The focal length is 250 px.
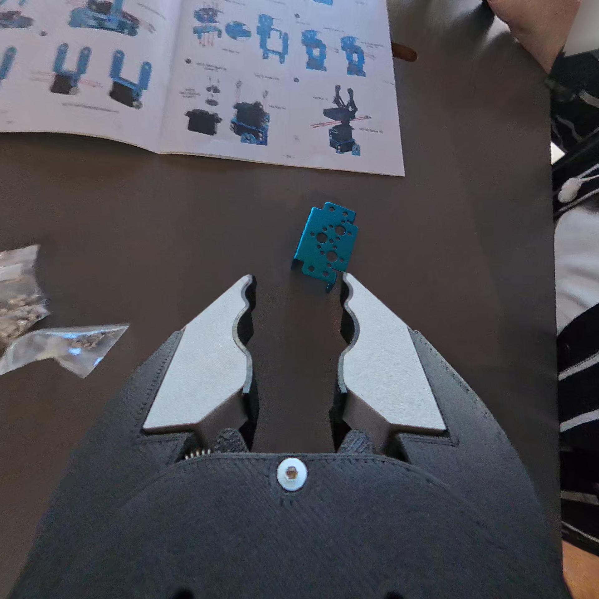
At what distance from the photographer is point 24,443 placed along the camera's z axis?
0.480 ft

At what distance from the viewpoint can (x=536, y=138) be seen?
0.257 meters

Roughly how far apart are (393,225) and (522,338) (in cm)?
13.7

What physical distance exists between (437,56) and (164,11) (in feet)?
0.892

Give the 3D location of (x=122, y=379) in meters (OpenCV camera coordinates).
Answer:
(-0.113, 0.051, 0.160)

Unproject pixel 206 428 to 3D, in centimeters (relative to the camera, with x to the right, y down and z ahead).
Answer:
(-2.4, 3.3, 6.4)

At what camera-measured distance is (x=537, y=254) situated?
0.223 m

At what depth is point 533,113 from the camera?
266 millimetres

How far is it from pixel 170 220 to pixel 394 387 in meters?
0.190

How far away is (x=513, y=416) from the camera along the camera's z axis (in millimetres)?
187

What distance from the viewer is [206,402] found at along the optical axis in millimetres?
68

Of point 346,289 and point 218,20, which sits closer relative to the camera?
point 346,289

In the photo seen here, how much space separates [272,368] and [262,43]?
299 mm

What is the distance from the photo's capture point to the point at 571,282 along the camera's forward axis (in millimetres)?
207

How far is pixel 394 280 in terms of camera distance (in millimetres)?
201

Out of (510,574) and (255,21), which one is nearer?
(510,574)

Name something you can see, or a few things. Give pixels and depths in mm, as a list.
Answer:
- open instruction booklet [226, 81]: 223 mm
- small blue metal bracket [325, 246]: 173 mm

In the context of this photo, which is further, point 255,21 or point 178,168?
point 255,21
